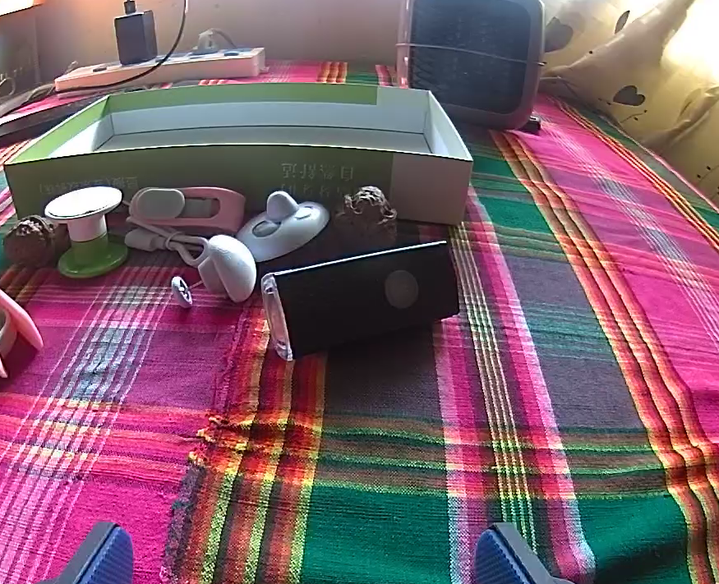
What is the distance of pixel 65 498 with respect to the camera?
0.113 meters

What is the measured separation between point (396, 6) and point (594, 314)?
580mm

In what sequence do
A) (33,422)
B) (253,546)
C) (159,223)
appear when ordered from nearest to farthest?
(253,546), (33,422), (159,223)

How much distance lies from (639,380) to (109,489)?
0.187m

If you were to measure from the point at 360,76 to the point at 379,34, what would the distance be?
0.139 m

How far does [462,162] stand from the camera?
22.9 centimetres

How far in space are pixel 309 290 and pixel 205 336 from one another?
0.143 feet

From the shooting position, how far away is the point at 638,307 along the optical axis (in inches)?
8.44

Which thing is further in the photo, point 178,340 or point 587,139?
point 587,139

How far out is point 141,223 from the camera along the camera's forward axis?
214 millimetres

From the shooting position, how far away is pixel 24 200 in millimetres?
234

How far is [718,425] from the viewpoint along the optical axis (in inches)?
6.19

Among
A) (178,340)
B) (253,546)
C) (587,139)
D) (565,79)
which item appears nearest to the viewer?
(253,546)

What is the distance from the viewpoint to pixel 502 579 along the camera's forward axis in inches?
3.53

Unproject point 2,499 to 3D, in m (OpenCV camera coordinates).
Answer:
(-0.101, 0.055, 0.108)

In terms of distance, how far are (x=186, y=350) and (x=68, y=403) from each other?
44mm

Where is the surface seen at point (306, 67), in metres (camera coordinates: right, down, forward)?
(-0.058, -0.285, 0.591)

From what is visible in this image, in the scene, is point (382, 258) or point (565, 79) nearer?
point (382, 258)

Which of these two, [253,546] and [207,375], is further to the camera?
[207,375]

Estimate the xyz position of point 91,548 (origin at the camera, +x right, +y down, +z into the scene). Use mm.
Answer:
(-54, 51, 83)

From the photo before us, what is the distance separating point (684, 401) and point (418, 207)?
0.481 feet

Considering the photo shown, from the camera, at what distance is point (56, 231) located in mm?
203

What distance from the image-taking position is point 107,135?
13.42 inches
